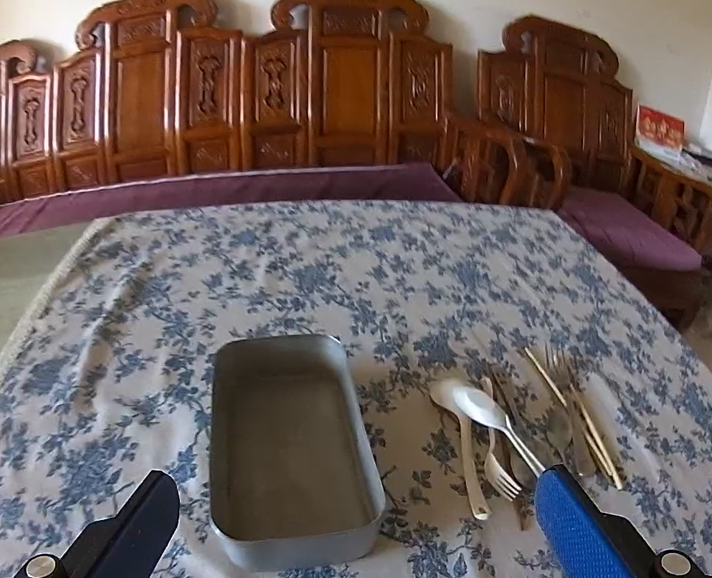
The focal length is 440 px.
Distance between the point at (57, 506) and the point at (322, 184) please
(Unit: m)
1.115 metres
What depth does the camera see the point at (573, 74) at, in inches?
55.7 inches
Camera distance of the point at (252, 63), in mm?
1312 millimetres
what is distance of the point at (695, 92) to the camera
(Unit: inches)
57.9 inches
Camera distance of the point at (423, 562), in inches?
11.1 inches
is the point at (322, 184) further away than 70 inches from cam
no
